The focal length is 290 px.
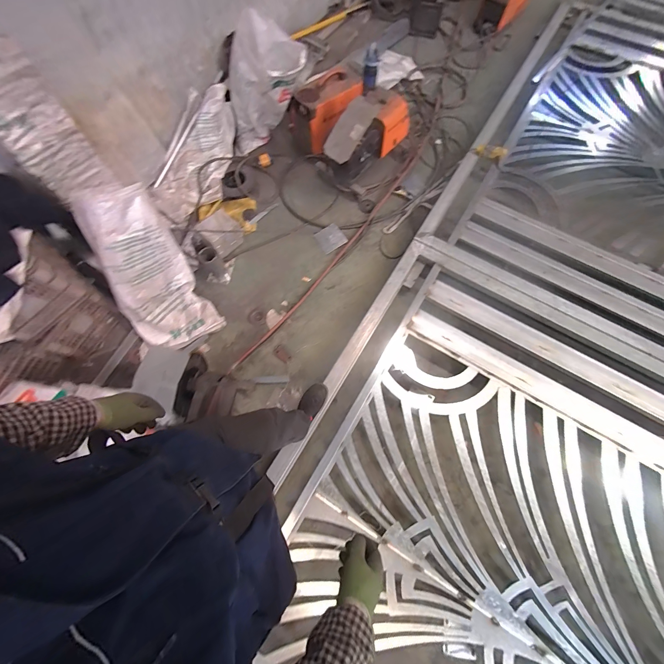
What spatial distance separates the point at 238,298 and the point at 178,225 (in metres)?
0.551

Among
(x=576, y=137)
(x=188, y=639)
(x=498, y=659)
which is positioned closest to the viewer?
(x=188, y=639)

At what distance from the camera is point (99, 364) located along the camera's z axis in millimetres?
1465

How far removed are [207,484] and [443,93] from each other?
2.517 meters

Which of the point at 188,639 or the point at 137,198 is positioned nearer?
the point at 188,639

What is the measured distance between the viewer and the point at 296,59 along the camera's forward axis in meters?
1.476

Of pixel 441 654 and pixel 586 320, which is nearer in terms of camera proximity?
pixel 441 654

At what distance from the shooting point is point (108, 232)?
1106 mm

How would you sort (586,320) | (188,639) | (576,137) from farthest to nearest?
(576,137) → (586,320) → (188,639)

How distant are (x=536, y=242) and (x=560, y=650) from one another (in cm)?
167.8

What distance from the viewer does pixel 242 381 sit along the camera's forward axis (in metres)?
1.397

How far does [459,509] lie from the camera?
1244mm

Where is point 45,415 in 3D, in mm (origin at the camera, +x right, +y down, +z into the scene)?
(-413, 120, 425)

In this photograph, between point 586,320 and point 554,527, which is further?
point 586,320

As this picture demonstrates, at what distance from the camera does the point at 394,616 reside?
1073mm

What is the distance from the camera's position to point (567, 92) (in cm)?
183.4

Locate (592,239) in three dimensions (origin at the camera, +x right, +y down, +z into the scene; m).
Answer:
(1.334, -0.474, 1.504)

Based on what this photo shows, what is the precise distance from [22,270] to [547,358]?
2.134m

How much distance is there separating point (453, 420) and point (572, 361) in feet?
2.045

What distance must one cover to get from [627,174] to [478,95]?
41.78 inches

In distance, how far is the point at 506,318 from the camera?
143.2 centimetres

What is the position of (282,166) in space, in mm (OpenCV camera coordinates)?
(-304, -1006, 1789)

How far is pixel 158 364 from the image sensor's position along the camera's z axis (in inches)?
40.56
